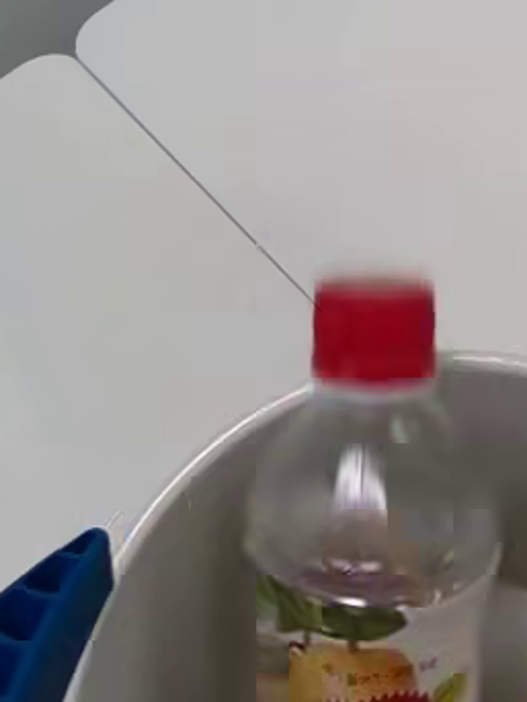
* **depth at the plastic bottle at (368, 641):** 0.20 m
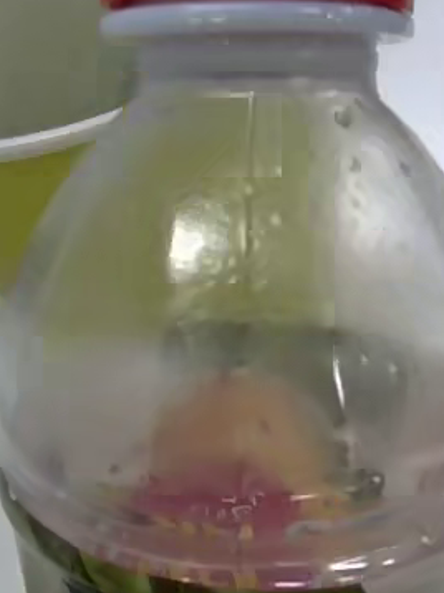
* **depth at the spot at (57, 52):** 0.37 m
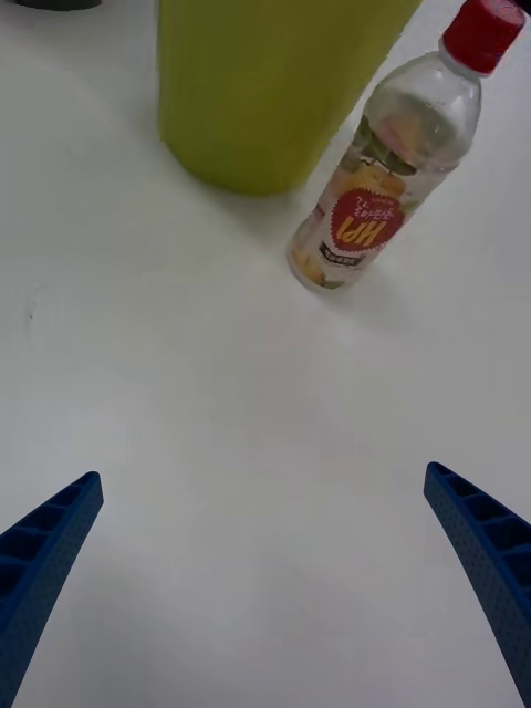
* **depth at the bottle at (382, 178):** 0.26 m
